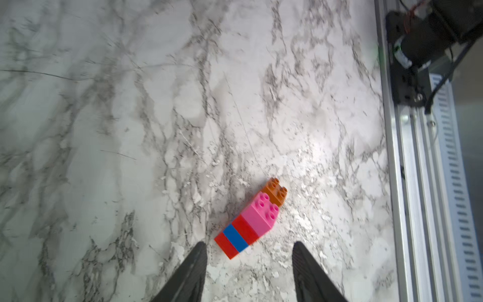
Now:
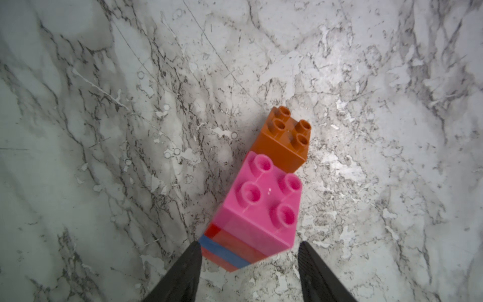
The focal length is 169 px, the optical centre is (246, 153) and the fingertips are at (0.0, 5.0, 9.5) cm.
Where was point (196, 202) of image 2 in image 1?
[217, 216]
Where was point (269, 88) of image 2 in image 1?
[271, 168]
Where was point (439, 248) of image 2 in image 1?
[350, 286]
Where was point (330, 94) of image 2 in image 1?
[299, 179]
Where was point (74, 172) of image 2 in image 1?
[155, 178]
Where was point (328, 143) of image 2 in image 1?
[295, 203]
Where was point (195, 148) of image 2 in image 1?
[226, 186]
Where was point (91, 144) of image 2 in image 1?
[172, 167]
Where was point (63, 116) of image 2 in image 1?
[164, 149]
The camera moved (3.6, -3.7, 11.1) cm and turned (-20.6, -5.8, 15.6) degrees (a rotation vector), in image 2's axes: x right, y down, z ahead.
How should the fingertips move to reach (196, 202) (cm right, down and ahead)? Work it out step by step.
Same point in image 1: (217, 216)
Lens distortion: small
Without the rotation = (217, 216) rotated by (20.6, 5.8, -15.6) degrees = (244, 156)
Parallax in x = 244 − 196 = 48 px
Pixels from centre = 244 − 246 = -2 px
Depth = (focal length × move right − pixels from centre × move ahead) / parallax = (169 × 3.6 − (-2) × 11.1) / 48 = (608.4 − (-22.2)) / 48 = 630.6 / 48 = 13.1 cm
Right of the camera ≈ -3.9 cm
Down from the camera ≈ 3.5 cm
Offset = (right, down, depth) − fingertips = (-3.9, 3.5, 13.1) − (0.0, 5.0, 9.5) = (-3.9, -1.5, 3.6) cm
Would the fingertips close on that exact spot? no
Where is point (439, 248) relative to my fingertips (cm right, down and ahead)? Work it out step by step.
Same point in image 1: (350, 286)
Lens distortion: small, but non-square pixels can throw off triangulation
Estimated depth ≈ 13.9 cm
Right of the camera ≈ 16.0 cm
Down from the camera ≈ 7.3 cm
Offset = (right, down, depth) − fingertips = (16.0, 7.3, 13.9) − (0.0, 5.0, 9.5) = (16.0, 2.3, 4.4) cm
Would the fingertips close on that exact spot? no
